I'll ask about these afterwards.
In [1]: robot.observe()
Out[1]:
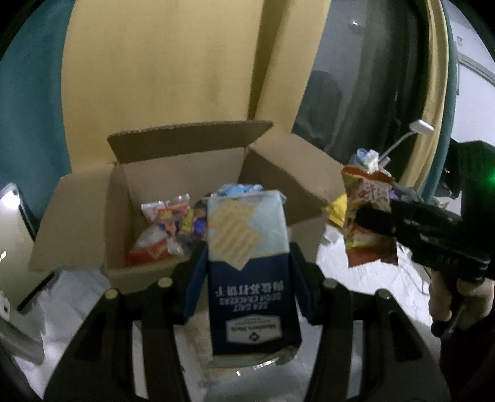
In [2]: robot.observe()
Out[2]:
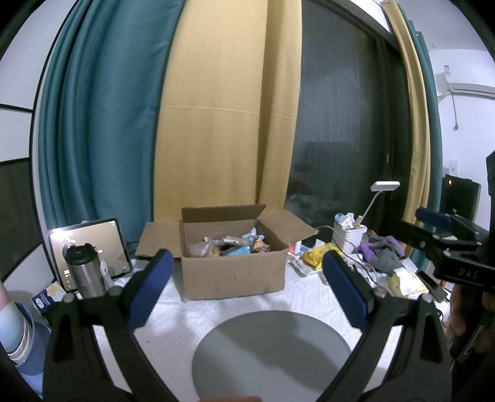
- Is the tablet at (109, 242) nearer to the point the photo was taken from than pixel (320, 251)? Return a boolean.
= true
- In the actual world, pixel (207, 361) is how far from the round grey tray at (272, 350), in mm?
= 129
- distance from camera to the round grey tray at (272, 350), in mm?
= 289
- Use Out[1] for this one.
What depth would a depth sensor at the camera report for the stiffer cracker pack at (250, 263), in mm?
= 104
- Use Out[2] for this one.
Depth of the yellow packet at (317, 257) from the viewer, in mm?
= 556
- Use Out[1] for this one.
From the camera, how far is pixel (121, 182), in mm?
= 274
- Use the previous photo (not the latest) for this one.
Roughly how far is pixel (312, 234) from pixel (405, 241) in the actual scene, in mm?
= 130
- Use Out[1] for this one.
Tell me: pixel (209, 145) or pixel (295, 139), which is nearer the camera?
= pixel (209, 145)
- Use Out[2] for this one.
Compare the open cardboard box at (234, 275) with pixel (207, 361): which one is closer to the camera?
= pixel (207, 361)
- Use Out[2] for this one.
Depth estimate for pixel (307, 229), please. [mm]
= 545
